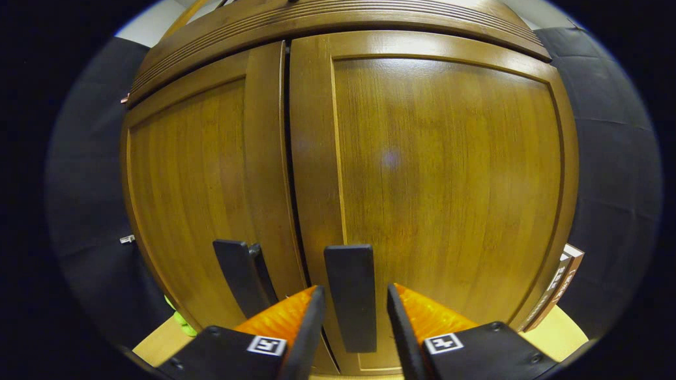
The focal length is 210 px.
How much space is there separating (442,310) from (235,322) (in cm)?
25.5

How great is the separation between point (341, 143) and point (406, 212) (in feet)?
0.232

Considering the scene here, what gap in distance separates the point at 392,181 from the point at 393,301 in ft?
0.298

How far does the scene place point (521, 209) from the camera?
126 millimetres

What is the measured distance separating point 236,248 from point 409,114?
0.158 m

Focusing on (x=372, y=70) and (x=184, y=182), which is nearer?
(x=372, y=70)

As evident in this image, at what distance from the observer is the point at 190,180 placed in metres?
0.160

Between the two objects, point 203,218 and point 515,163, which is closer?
point 515,163

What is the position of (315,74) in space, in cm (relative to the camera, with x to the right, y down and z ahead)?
(-1.8, -9.4, 12.9)

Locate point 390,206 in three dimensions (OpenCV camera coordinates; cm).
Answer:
(3.7, 1.3, 14.2)

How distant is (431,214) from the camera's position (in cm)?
13.9

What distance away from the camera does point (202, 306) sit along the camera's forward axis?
199 mm

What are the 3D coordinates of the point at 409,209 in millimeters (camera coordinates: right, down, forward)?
(50, 16, 141)

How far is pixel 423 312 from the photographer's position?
88mm

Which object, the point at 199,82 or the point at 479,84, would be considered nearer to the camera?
the point at 479,84

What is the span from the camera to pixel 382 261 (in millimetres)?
151

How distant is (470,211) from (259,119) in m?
0.179

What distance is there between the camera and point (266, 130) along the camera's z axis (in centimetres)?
14.5

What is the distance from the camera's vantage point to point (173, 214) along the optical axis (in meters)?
0.170

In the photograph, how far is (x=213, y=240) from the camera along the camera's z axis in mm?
168

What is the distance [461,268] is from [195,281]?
0.287m
